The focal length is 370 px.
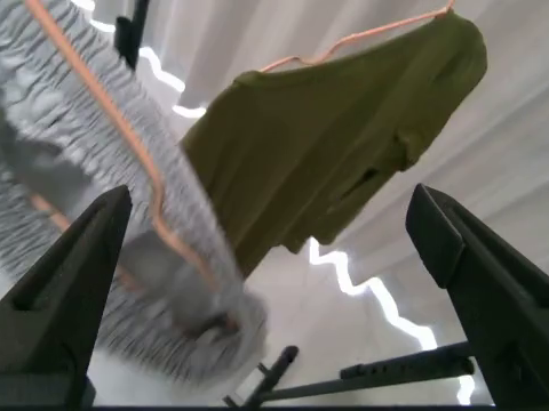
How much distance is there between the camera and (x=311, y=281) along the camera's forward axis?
1399 mm

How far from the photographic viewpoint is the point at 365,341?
1384 millimetres

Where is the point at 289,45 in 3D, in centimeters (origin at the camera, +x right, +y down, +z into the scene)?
(4.6, -50.4, 115.7)

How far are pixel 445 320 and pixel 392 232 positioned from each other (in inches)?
15.69

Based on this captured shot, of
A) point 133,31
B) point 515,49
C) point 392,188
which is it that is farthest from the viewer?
point 392,188

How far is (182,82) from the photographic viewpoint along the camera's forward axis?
1475mm

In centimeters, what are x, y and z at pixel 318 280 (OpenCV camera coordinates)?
(16.2, 28.2, 141.5)

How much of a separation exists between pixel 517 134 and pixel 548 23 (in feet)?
0.80

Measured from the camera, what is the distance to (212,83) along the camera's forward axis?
143.0cm

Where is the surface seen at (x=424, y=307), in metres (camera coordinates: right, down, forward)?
(0.546, 0.374, 1.393)

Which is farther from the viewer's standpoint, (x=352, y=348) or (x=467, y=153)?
(x=352, y=348)

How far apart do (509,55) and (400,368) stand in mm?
720

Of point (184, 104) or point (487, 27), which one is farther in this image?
point (184, 104)

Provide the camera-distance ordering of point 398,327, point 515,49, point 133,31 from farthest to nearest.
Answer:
point 398,327 > point 515,49 > point 133,31

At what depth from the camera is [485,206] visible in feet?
3.49

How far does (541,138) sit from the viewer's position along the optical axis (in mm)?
907

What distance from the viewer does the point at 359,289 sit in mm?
1453

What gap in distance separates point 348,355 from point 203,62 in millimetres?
1186

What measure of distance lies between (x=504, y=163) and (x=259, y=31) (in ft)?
2.68

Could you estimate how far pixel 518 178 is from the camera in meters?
0.98

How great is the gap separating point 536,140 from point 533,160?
0.168ft

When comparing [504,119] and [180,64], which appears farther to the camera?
[180,64]

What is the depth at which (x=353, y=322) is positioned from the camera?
140.0cm
